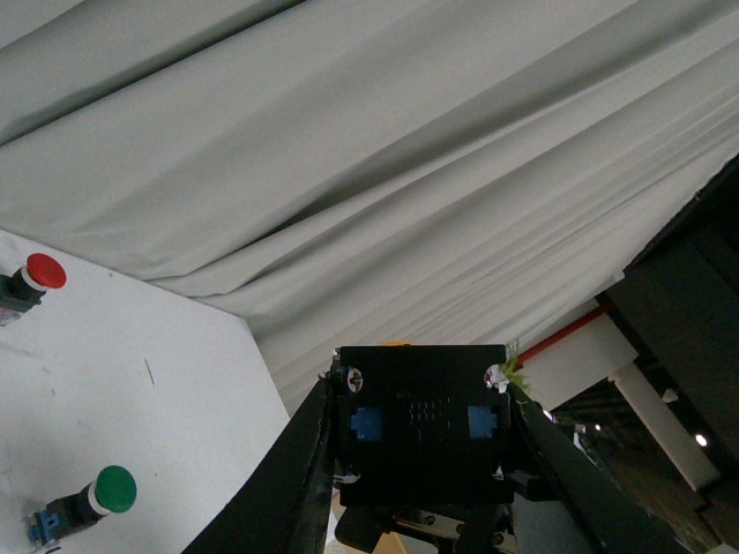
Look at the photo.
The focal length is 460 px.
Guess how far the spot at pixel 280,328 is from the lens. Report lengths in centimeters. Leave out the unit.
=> 105.7
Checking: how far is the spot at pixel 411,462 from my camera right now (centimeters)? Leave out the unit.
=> 8.6
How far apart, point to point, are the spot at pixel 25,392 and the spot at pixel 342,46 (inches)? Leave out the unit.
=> 17.6
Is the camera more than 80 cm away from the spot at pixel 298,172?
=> Nope
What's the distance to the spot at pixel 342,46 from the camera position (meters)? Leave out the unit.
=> 0.457
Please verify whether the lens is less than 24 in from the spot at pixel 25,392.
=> Yep
